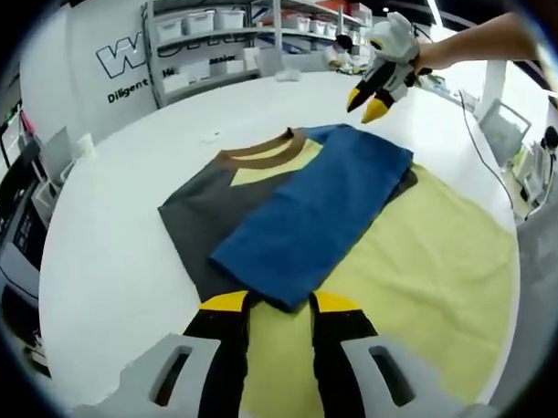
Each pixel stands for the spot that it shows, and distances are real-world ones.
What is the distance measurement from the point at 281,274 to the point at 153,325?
0.400ft

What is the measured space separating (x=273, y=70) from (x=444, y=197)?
201.1cm

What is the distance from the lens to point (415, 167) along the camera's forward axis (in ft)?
0.815

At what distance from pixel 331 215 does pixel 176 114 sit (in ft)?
2.022

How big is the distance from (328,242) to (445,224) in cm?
15.9

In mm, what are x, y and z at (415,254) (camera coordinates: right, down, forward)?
(132, 45, 151)

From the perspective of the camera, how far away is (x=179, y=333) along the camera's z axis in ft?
0.379

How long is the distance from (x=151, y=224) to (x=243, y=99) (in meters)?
0.526

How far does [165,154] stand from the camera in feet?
1.045

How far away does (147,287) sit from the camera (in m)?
0.142

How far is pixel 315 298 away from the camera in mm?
101

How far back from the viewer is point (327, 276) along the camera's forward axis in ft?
0.481

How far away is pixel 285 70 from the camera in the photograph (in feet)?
2.790

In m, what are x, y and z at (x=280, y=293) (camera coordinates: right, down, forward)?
(0.001, 0.061, 0.130)

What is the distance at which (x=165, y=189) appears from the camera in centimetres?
24.1

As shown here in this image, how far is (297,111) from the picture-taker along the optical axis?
1.393 feet

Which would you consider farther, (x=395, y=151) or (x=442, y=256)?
(x=395, y=151)

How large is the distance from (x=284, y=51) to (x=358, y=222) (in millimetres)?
3612

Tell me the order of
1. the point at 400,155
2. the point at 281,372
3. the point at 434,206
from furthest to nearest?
1. the point at 400,155
2. the point at 434,206
3. the point at 281,372

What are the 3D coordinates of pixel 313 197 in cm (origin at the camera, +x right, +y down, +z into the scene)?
(3.6, -1.2, 20.0)

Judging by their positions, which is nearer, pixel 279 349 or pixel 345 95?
pixel 279 349

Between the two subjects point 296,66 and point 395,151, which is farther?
point 296,66

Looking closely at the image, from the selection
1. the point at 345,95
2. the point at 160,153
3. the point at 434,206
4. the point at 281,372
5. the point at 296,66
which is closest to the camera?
the point at 281,372
